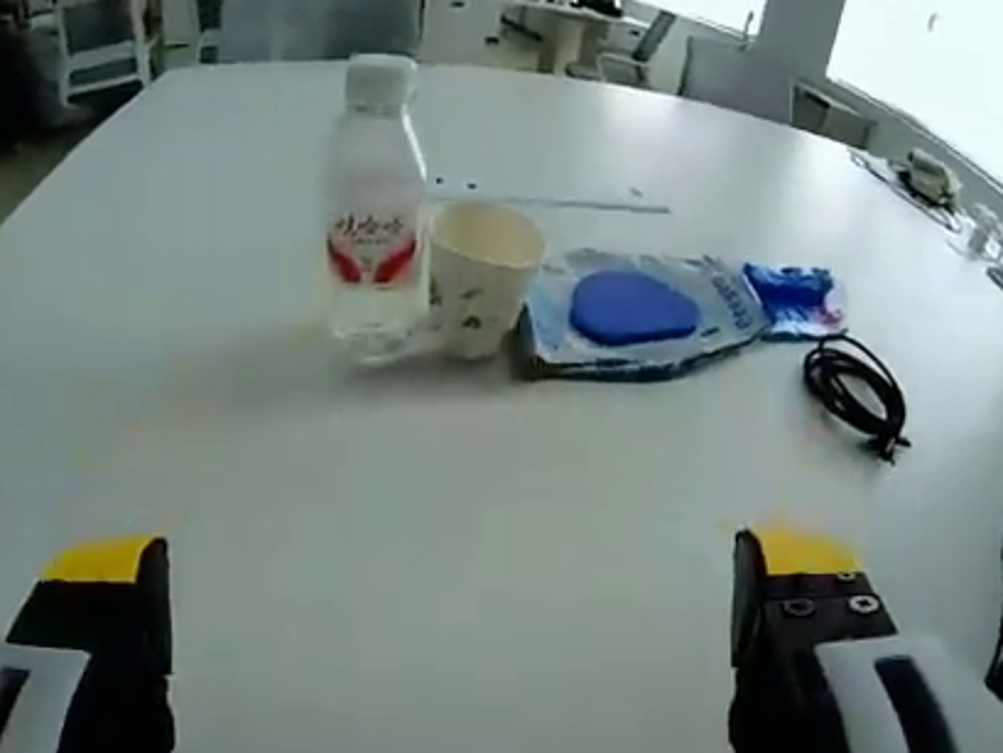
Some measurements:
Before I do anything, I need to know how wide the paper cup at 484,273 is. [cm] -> 5.2 cm
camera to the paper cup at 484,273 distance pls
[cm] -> 27.8 cm
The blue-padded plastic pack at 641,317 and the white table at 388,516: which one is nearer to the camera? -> The white table
